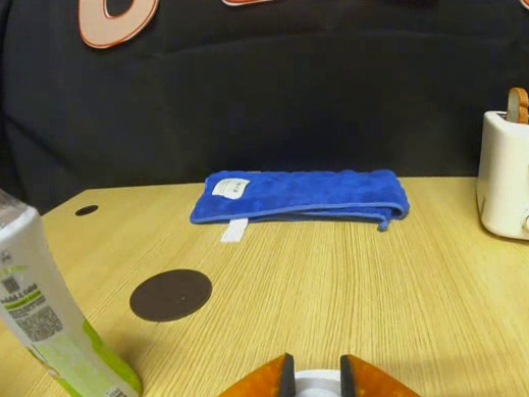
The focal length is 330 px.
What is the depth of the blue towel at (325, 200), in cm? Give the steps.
True span ≈ 35.9 cm
Edge pixels: (198, 200), (407, 200)
Span in the image = 407 − 198 = 209 px
Distance from the camera = focal length × true span / span in the image = 330 × 35.9 / 209 = 56.7 cm
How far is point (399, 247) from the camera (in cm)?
40.9
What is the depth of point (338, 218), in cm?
50.5
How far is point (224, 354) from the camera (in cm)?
25.1
